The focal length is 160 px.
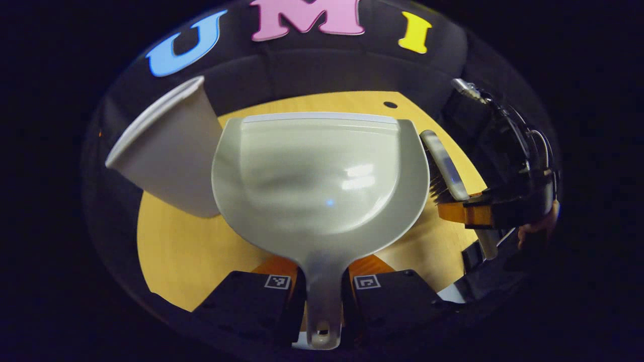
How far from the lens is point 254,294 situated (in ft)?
0.184

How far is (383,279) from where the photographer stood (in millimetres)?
69

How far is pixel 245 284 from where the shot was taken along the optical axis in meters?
0.063

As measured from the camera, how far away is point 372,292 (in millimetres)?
59

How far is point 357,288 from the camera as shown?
6.5 cm

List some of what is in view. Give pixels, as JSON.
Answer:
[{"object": "dustpan", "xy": [322, 176]}]

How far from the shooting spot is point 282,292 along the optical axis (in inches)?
2.38

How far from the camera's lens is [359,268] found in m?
0.091

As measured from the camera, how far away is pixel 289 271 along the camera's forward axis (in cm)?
9.1
